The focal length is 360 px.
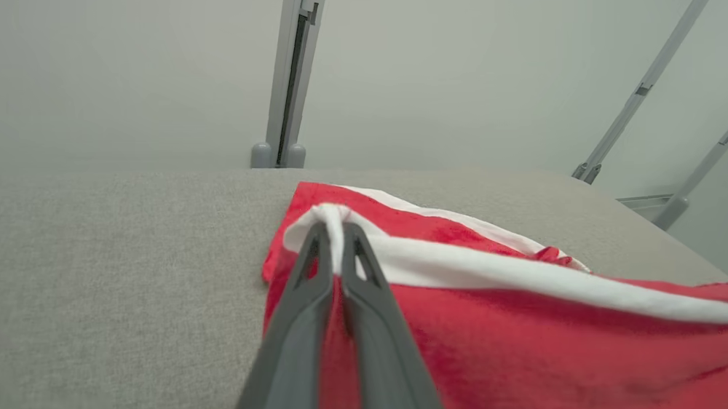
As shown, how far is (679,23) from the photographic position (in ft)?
3.07

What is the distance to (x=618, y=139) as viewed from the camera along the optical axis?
1101 millimetres

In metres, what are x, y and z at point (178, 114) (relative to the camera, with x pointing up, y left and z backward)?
(0.158, 0.324, -0.607)

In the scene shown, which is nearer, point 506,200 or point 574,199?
point 506,200

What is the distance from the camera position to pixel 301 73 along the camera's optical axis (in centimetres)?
65.8

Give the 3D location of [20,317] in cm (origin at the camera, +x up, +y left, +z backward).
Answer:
(-6.4, 19.3, -18.3)

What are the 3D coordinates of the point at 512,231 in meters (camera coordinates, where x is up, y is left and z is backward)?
(-0.031, -0.169, -0.414)

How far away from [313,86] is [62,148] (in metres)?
0.44

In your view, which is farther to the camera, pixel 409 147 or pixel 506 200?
pixel 409 147

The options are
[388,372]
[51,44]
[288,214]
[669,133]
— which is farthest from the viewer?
[669,133]

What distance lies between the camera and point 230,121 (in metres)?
0.65

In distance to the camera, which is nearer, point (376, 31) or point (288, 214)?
point (288, 214)

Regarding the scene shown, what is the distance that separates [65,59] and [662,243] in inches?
36.09

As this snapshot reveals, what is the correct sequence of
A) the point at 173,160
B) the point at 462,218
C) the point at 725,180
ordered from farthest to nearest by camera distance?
1. the point at 725,180
2. the point at 173,160
3. the point at 462,218

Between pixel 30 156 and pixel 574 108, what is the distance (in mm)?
1237

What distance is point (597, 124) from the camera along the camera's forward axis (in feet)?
3.58

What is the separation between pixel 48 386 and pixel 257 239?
0.513 ft

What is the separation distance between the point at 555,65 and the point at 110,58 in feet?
3.09

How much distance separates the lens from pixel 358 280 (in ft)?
0.28

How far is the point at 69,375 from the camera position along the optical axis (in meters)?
0.17

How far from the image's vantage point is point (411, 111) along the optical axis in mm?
804

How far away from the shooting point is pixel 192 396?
177 millimetres

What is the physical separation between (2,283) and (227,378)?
0.15 meters
